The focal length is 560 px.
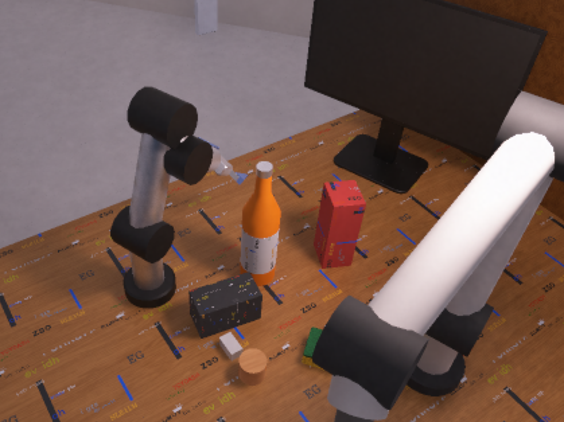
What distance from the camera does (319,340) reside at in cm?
65.9

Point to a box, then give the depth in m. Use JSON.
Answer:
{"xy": [338, 223], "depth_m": 1.159}

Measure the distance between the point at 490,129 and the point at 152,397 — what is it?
0.931 m

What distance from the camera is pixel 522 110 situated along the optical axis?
784mm

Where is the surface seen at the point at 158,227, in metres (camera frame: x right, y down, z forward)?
(-0.228, 0.031, 1.017)

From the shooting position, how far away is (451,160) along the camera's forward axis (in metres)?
1.577

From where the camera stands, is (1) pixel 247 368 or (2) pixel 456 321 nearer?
(2) pixel 456 321

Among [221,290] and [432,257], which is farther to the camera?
[221,290]

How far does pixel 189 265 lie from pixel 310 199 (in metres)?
0.366

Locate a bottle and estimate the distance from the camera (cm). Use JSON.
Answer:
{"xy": [260, 229], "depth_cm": 108.2}

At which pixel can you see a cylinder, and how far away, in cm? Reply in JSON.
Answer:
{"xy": [252, 367], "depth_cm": 101.0}

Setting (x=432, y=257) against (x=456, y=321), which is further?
(x=456, y=321)

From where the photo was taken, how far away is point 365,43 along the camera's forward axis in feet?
4.471

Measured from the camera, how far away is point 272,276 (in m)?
1.209

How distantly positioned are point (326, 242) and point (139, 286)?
1.317 feet

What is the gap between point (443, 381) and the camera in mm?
1034

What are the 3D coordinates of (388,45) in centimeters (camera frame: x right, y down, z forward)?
(24.7, -38.7, 133.1)

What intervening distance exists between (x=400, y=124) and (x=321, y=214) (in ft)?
1.237

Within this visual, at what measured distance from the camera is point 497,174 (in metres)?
0.750

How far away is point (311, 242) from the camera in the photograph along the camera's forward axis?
1.309m
